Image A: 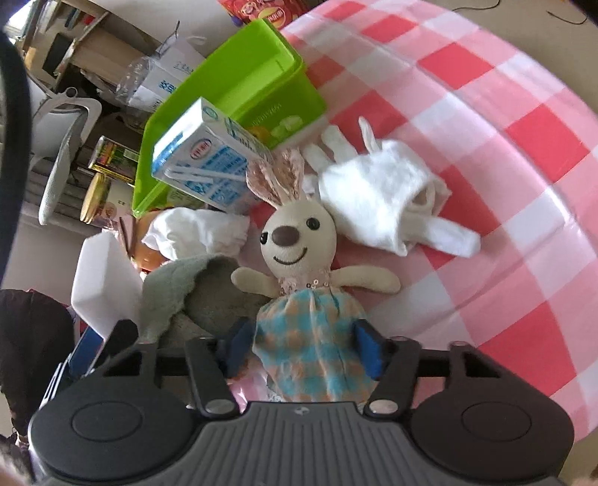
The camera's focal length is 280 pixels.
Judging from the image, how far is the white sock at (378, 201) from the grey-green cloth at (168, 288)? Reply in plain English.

The actual distance between the white sock at (378, 201) and the grey-green cloth at (168, 288) is close to 0.151 m.

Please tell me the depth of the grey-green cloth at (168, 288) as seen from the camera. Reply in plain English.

The picture puts the grey-green cloth at (168, 288) at a depth of 0.182 m.

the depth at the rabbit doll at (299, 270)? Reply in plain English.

The distance from the camera to the rabbit doll at (299, 270) is 0.165 m.

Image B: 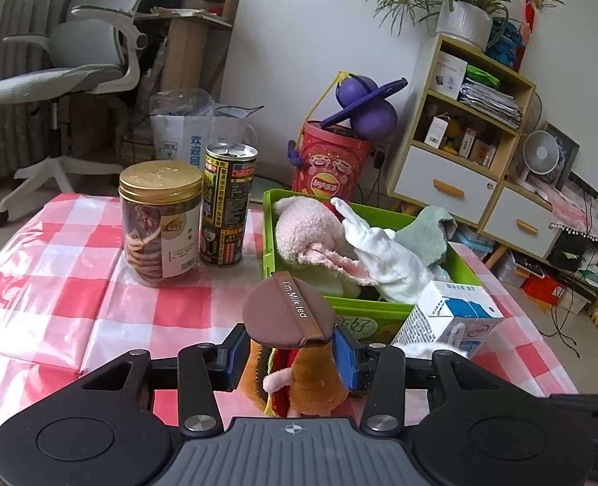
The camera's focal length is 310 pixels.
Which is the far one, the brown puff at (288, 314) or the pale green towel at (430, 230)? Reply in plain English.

Comparing how far the brown puff at (288, 314) and the pale green towel at (430, 230) are from the camera, the farther is the pale green towel.

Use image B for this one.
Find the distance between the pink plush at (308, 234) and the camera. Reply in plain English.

The distance between the lens and the pink plush at (308, 234) is 0.269 m.

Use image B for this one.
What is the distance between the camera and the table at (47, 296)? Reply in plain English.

Relative to the camera, the table at (47, 296) sits at a depth of 0.229 m.

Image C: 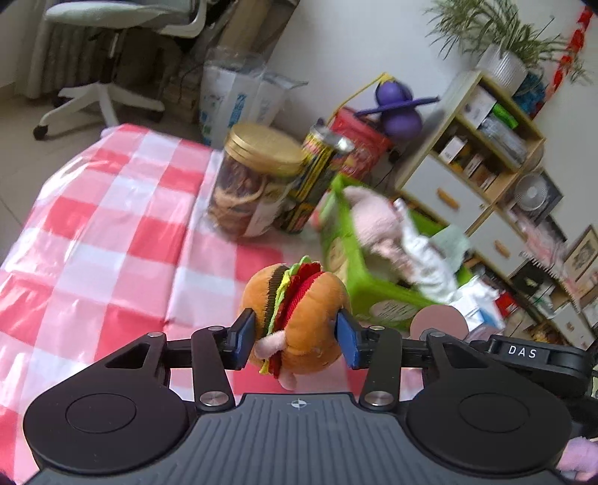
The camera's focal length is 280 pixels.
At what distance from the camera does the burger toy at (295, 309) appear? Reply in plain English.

The distance between the lens and the burger toy at (295, 309) is 0.131 m.

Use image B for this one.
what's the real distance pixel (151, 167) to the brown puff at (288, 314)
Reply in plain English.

The brown puff at (288, 314) lies at a distance from pixel (151, 167) of about 0.228 m.

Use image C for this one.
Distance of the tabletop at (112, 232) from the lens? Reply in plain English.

The picture puts the tabletop at (112, 232) at a depth of 0.230 m.

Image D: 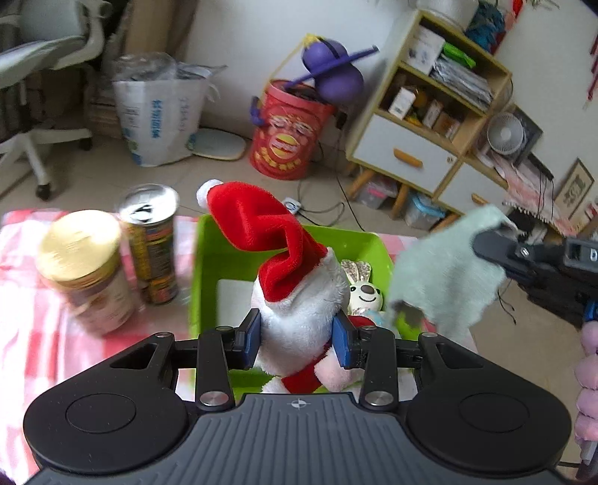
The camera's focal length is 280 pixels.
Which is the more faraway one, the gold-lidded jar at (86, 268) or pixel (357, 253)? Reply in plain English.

Ranking the gold-lidded jar at (86, 268) and pixel (357, 253) by depth, the farther comes out as pixel (357, 253).

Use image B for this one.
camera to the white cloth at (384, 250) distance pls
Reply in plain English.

The range from the camera to the white cloth at (384, 250) is 0.269 m.

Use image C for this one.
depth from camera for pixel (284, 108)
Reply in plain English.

Pixel (284, 108) sits 1.216 m from the camera.

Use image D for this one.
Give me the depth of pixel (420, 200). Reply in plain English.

The camera sees pixel (420, 200) at a depth of 1.085 m.

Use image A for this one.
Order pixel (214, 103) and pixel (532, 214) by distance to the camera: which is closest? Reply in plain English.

Of pixel (532, 214) and pixel (214, 103), the one nearer the lens is pixel (532, 214).

